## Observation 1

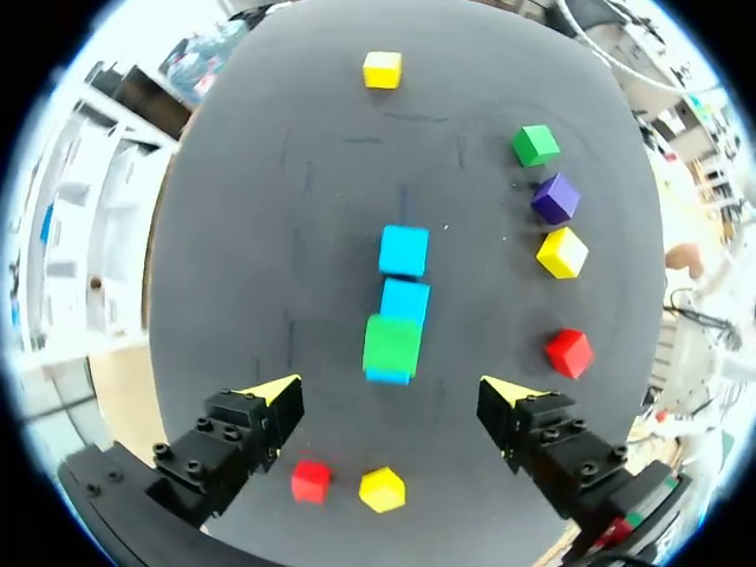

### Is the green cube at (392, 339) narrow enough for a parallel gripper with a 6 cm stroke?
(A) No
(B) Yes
B

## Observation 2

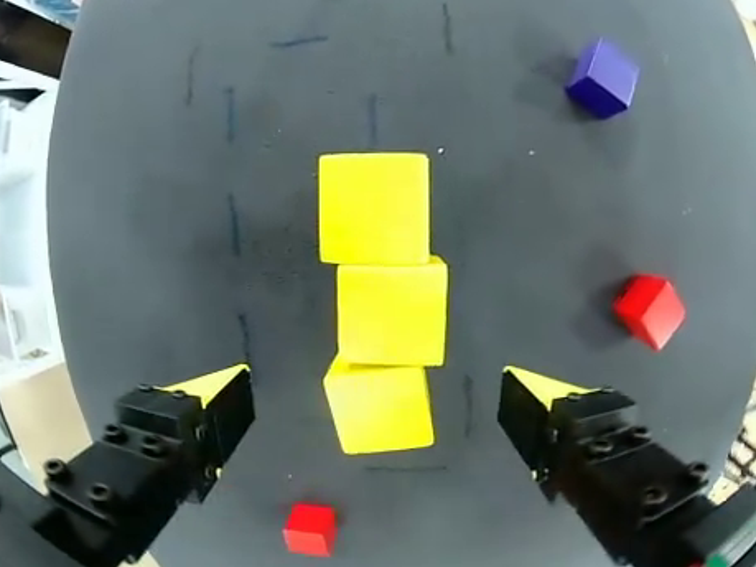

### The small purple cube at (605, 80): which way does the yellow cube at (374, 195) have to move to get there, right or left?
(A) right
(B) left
A

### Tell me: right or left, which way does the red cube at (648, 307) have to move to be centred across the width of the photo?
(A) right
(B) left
B

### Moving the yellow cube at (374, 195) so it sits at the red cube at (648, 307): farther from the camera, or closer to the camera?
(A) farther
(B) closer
A

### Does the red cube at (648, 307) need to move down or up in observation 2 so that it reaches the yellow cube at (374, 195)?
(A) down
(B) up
B

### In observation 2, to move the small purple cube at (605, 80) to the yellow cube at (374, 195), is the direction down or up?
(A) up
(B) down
B

